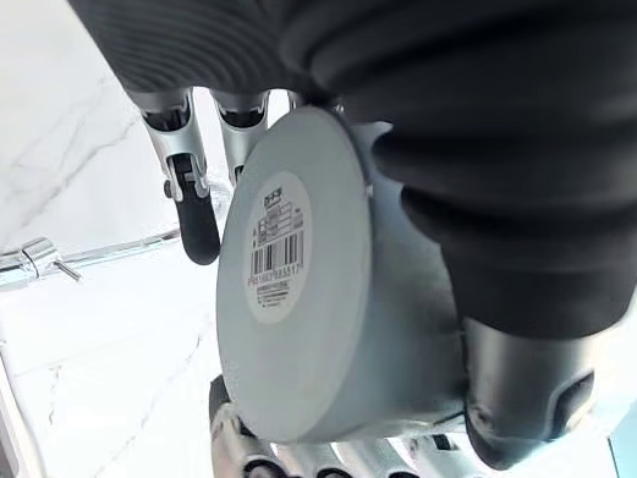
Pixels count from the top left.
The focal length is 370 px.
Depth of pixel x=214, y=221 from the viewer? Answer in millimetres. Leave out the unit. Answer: 158
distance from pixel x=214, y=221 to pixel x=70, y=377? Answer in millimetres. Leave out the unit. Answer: 480
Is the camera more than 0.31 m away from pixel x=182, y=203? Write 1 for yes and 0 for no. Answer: 0
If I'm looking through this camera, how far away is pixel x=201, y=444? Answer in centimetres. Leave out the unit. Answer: 57.2
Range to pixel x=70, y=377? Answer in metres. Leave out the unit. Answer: 0.491
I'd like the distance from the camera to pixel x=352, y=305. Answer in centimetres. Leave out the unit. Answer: 7.6
